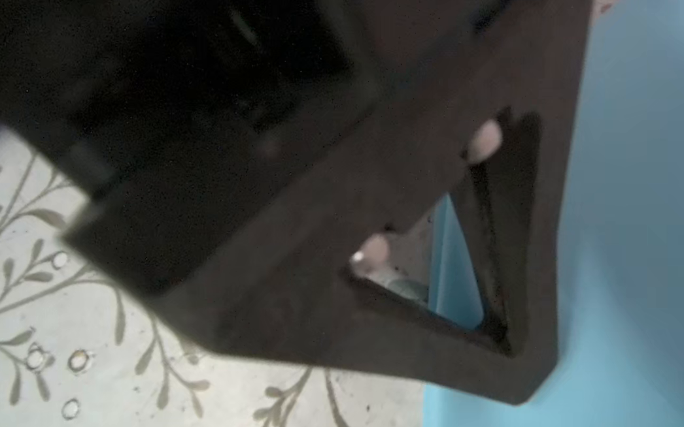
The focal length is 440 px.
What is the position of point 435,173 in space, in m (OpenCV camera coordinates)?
(0.012, -0.005, 0.055)

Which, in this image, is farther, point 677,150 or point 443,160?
point 677,150

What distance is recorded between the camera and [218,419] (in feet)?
0.381

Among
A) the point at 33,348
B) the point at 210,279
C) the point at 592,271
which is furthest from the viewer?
the point at 33,348

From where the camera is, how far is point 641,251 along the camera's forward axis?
10.2cm

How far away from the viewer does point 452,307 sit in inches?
4.30

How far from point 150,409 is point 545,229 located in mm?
108

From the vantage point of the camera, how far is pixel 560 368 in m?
0.097

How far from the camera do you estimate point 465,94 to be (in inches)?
2.04

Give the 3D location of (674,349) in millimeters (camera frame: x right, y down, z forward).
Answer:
(82, 31, 92)

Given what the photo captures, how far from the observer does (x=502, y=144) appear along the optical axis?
69 millimetres

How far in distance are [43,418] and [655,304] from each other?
0.162 metres

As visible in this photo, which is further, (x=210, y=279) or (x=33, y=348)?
(x=33, y=348)

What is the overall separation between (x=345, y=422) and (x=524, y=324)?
52 millimetres

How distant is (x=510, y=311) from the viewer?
0.084 m

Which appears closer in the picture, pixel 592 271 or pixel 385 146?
pixel 385 146

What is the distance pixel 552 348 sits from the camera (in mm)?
89

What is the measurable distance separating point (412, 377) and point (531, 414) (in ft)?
0.154

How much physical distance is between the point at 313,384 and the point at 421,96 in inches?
3.32

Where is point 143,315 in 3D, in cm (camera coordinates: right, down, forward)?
(-5.2, 2.7, 13.2)

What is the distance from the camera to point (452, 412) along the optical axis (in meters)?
0.099

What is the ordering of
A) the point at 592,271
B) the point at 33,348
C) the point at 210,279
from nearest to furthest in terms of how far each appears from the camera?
1. the point at 210,279
2. the point at 592,271
3. the point at 33,348
